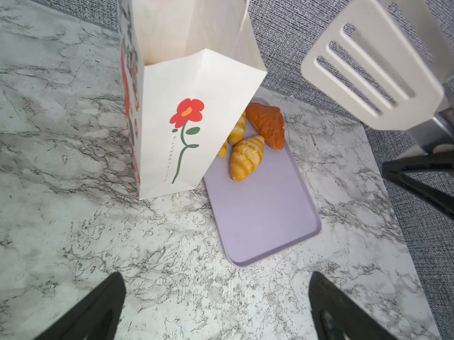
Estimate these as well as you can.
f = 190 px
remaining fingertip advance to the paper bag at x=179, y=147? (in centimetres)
17.0 cm
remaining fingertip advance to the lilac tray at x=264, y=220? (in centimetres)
27.0 cm
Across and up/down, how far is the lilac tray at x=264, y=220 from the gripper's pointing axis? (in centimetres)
Right: 11.3 cm; down: 18.6 cm
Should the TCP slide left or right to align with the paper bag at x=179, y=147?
Left
